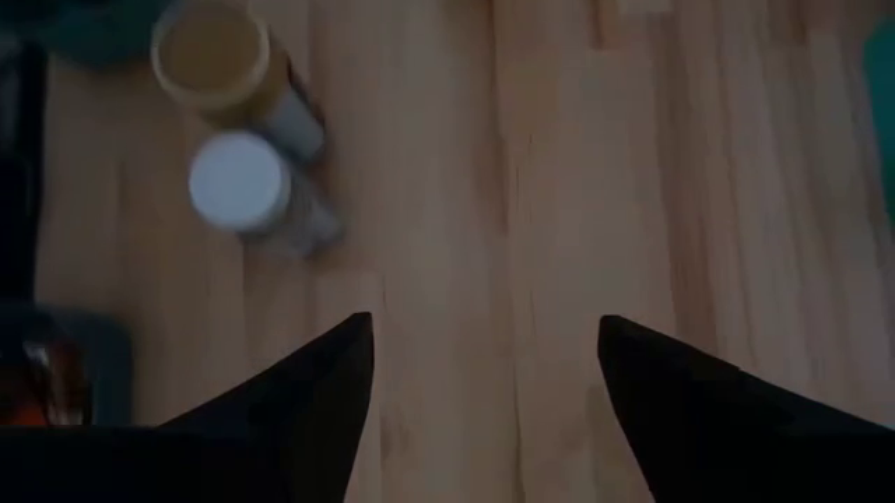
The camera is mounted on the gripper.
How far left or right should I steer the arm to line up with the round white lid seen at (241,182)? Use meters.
Left by 0.109 m
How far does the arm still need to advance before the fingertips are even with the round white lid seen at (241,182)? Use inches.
4.5 in
